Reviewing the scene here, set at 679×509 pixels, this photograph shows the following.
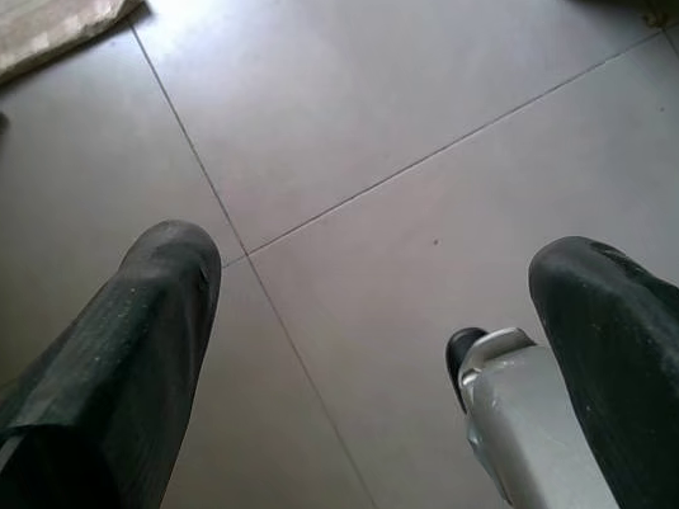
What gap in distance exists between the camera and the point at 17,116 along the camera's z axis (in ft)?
2.383

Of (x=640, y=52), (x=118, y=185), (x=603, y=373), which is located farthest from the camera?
(x=118, y=185)

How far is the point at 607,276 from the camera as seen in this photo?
0.079 metres

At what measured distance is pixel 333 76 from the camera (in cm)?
66.7

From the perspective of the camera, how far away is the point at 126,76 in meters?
0.701

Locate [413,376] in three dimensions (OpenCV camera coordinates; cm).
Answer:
(9.4, 15.6, 66.6)

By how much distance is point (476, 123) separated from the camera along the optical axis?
64.7 cm

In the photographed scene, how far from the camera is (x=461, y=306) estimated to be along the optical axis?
2.152 ft

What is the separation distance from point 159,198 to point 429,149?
37.0 cm

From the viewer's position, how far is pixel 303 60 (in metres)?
0.670

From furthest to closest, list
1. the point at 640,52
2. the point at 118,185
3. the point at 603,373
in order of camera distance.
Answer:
the point at 118,185 → the point at 640,52 → the point at 603,373

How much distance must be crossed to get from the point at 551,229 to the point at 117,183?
0.580 metres

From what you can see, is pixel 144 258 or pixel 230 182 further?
pixel 230 182

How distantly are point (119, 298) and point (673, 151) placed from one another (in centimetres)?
71.3

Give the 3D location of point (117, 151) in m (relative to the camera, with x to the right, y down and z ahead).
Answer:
(-0.306, -0.142, 0.709)

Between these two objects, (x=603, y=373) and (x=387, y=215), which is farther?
(x=387, y=215)

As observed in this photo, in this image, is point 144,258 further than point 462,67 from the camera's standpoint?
No

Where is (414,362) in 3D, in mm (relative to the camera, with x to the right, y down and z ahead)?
(96, 138, 665)

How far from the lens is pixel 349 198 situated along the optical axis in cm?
67.1

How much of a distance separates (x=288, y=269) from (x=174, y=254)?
1.974 feet

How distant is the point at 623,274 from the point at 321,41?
0.657m

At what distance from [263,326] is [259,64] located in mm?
350

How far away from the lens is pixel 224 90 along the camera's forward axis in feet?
2.248
